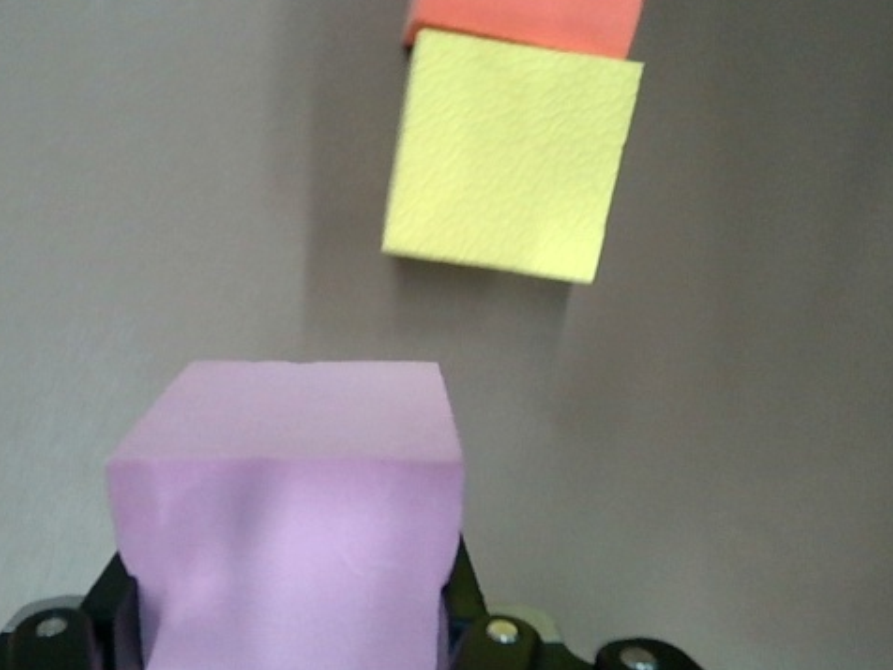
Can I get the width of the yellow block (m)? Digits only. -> 0.060
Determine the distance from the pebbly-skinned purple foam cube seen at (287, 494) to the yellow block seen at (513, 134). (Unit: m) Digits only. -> 0.120
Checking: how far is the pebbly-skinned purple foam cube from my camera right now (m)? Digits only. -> 0.125
